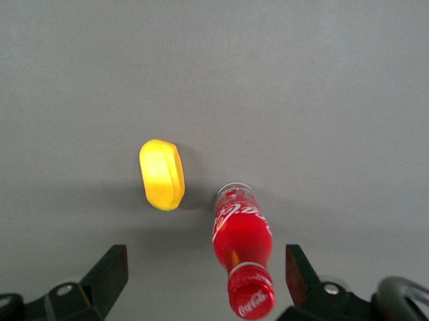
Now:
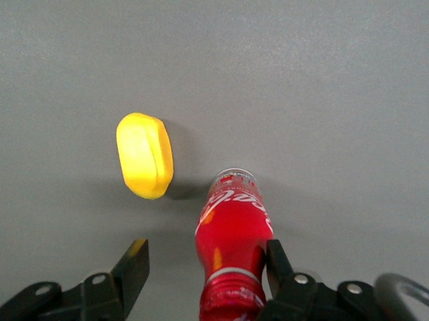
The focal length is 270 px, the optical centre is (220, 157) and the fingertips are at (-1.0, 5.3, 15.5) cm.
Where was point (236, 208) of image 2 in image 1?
[244, 219]
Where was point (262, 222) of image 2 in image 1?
[264, 229]
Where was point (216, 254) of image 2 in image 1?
[233, 253]
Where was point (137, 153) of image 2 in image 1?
[157, 174]
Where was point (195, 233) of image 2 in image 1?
[213, 238]
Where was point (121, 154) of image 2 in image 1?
[144, 174]
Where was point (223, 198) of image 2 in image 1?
[233, 210]
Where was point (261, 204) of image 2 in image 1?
[262, 214]
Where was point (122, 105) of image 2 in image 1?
[140, 131]
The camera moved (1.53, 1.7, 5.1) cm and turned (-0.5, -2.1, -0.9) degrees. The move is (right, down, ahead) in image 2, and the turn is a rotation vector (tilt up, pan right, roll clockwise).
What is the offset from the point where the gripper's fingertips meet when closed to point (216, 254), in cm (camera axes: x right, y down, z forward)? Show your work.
Match in image 1: (233, 253)
Lens distortion: small
Corrected for the turn = (233, 253) rotated by (0.5, 2.1, 0.9) degrees = (241, 251)
Parallax in x = 241 − 216 = 25 px
Pixels from centre = 241 − 220 = 21 px
Depth = (focal length × move right − pixels from centre × move ahead) ÷ parallax = (270 × 1.53 − 21 × 5.1) ÷ 25 = (413.1 − 107.1) ÷ 25 = 306 ÷ 25 = 12.2 cm
Right of the camera = (x − centre x) × depth ÷ focal length = (216 − 220) × 12.2 ÷ 270 = -0.2 cm
Down from the camera = (y − centre y) × depth ÷ focal length = (254 − 157) × 12.2 ÷ 270 = 4.4 cm
Offset = (right, down, depth) − fingertips = (-0.2, 4.4, 12.2) − (-1.0, 5.3, 15.5) = (0.8, -0.9, -3.3) cm
Between the fingers? maybe
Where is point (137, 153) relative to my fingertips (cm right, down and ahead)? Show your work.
Match in image 1: (157, 174)
Lens distortion: small
Corrected for the turn = (157, 174) rotated by (0.5, 2.1, 0.9) degrees = (167, 171)
Parallax in x = 167 − 137 = 30 px
Pixels from centre = 167 − 220 = -53 px
Depth = (focal length × move right − pixels from centre × move ahead) ÷ parallax = (270 × 1.53 − (-53) × 5.1) ÷ 30 = (413.1 − (-270.3)) ÷ 30 = 683.4 ÷ 30 = 22.8 cm
Right of the camera = (x − centre x) × depth ÷ focal length = (137 − 220) × 22.8 ÷ 270 = -7.0 cm
Down from the camera = (y − centre y) × depth ÷ focal length = (153 − 157) × 22.8 ÷ 270 = -0.3 cm
Offset = (right, down, depth) − fingertips = (-7.0, -0.3, 22.8) − (-1.0, 5.3, 15.5) = (-6.0, -5.6, 7.3) cm
Between the fingers? no
